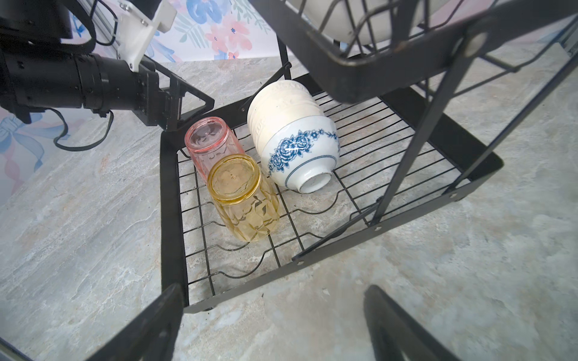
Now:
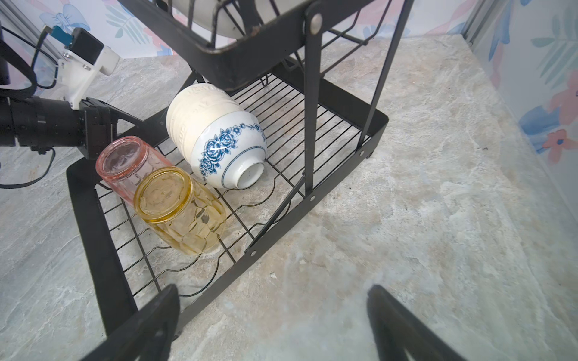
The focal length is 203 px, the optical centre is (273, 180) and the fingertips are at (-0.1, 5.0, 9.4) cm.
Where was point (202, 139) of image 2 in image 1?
[278, 136]
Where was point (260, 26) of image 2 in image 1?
[408, 41]
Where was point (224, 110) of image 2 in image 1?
[306, 112]
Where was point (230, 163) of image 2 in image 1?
[299, 166]
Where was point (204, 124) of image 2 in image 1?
[284, 122]
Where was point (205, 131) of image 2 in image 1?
[283, 129]
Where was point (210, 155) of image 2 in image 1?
[283, 153]
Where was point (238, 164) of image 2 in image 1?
[307, 169]
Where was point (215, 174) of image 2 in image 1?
[281, 172]
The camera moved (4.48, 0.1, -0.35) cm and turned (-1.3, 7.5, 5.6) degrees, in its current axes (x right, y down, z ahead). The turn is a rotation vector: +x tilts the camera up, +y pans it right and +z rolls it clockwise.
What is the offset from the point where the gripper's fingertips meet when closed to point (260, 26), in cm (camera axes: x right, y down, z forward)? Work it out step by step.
In image 1: (408, 41)
Lens distortion: small
With the camera's turn undone = (408, 41) rotated by (1.3, -7.5, -5.6) degrees = (361, 33)
Disparity in x = 361 - 260 = 101 px
Pixels from centre = 361 - 273 = 88 px
Depth = (focal length · move right - pixels from centre · move ahead) / disparity = (203 · 4.48 - 88 · (-0.35)) / 101 = (909.44 - (-30.8)) / 101 = 940.24 / 101 = 9.3 cm
Right of the camera ≈ -0.6 cm
Down from the camera ≈ -6.6 cm
From the fingertips = (right, down, depth) - fingertips = (-0.6, -6.6, 9.3) - (-0.1, 5.0, 9.4) = (-0.5, -11.6, -0.1) cm
Between the fingers? no
